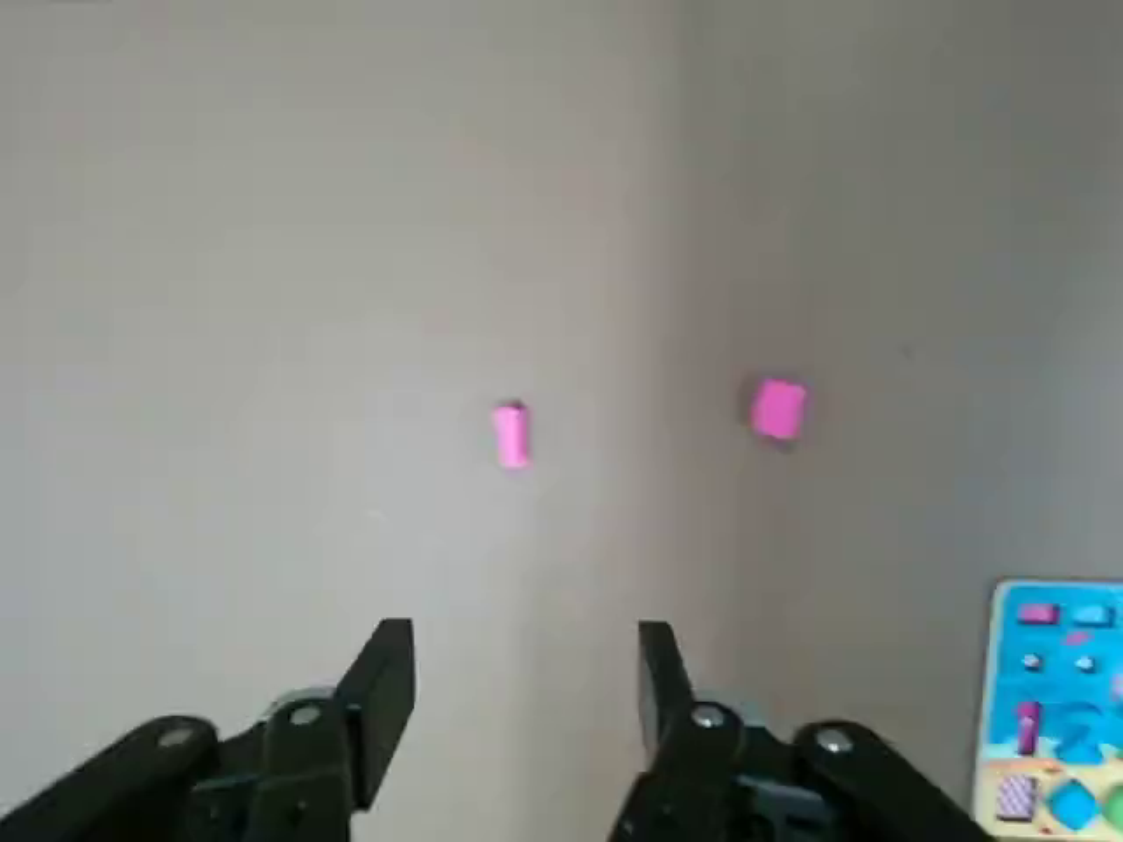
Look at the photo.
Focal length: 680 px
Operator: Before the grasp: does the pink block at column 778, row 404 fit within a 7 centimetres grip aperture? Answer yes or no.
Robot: yes
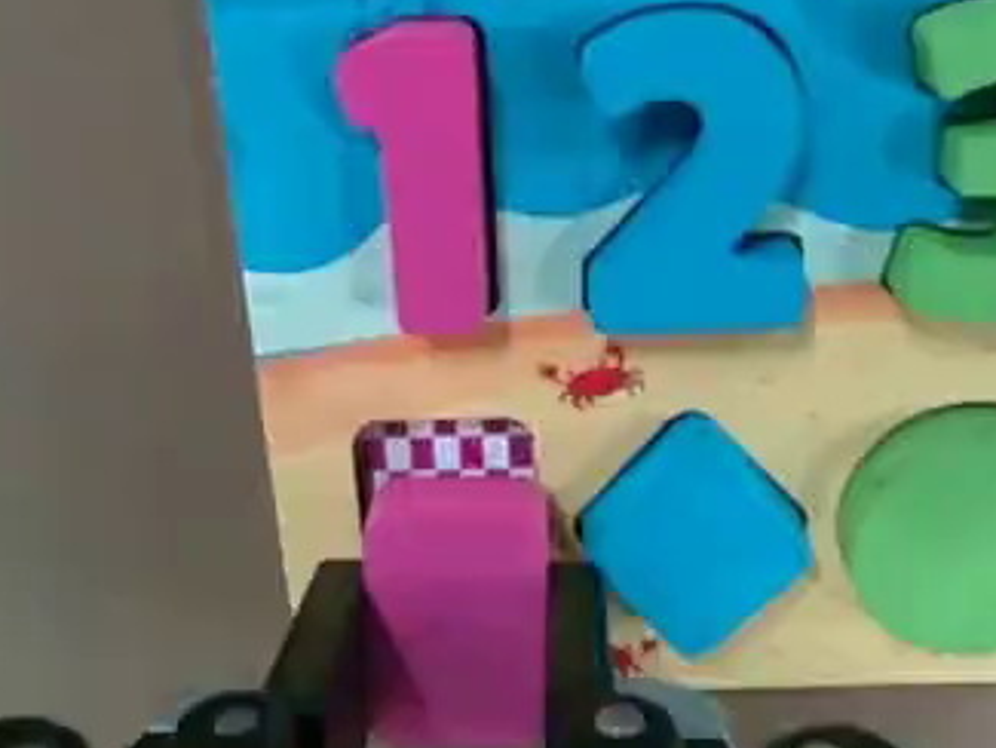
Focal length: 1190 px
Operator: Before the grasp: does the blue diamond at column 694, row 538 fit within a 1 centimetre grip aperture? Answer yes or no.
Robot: no
